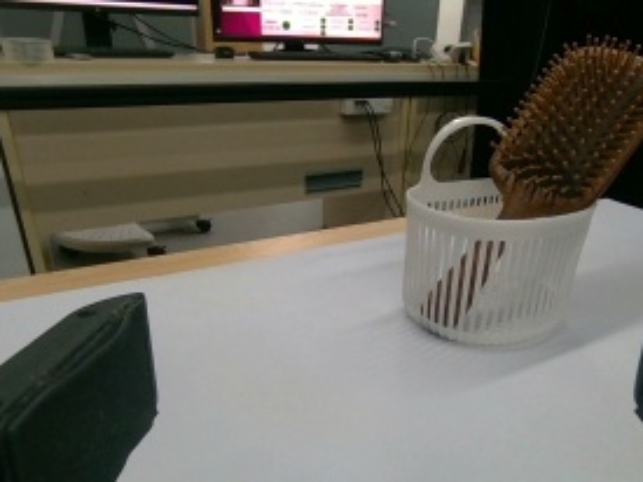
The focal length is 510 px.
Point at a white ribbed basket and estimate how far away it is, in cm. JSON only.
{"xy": [489, 265], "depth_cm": 32.3}
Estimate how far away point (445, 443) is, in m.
0.265
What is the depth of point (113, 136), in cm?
129.6
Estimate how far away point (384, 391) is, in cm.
30.3
